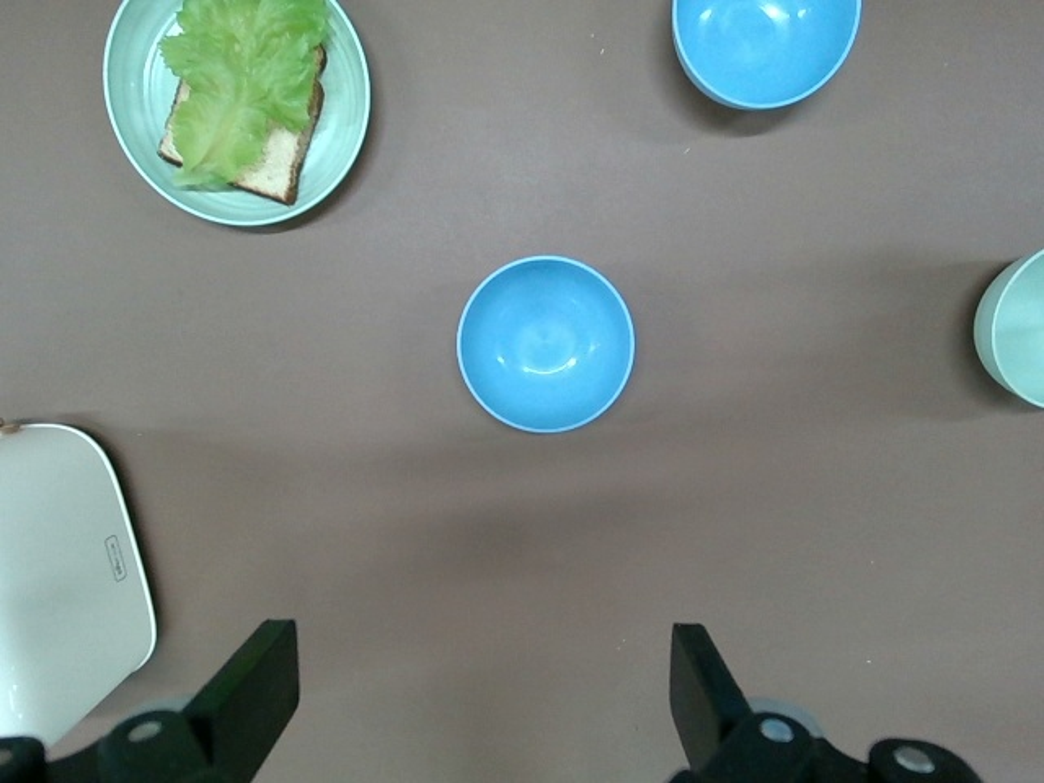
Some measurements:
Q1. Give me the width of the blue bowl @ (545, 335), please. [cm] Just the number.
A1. 13.9

